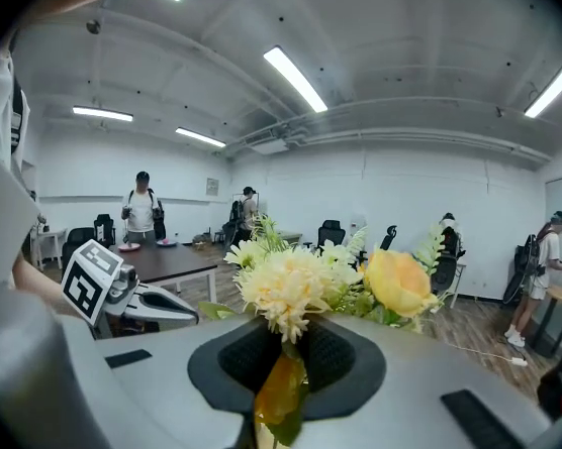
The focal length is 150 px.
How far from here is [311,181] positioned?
382.0cm

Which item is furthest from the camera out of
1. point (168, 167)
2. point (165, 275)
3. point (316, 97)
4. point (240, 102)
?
point (168, 167)

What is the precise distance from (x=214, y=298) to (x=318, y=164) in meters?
3.63

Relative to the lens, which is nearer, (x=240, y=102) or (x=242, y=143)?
(x=240, y=102)

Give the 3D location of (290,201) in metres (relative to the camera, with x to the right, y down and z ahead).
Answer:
(0.262, -0.642, 4.209)

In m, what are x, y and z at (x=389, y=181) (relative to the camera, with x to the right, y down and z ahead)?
(2.250, -0.937, 2.735)

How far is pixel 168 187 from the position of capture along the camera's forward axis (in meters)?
4.25

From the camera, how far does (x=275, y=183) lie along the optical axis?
4541 millimetres

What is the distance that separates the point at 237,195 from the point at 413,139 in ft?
17.60

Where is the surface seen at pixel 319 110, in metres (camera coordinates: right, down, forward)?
(0.608, -1.873, 2.154)

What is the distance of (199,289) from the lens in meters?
2.23

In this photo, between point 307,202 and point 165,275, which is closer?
point 165,275

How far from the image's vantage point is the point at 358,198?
3127 millimetres

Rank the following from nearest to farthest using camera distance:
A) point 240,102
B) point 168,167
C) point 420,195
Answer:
point 420,195
point 240,102
point 168,167

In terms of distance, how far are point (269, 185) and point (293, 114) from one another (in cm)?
210.4

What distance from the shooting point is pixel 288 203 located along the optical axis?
4247 mm

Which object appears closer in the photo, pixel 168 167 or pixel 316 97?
pixel 316 97

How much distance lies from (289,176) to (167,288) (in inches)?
150.42

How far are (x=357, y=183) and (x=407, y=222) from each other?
4.468 feet

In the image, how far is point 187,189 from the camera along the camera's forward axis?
4.73 m

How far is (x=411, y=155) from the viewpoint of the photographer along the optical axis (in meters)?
2.44

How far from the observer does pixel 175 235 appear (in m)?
4.60

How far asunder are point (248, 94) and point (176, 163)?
10.658 ft
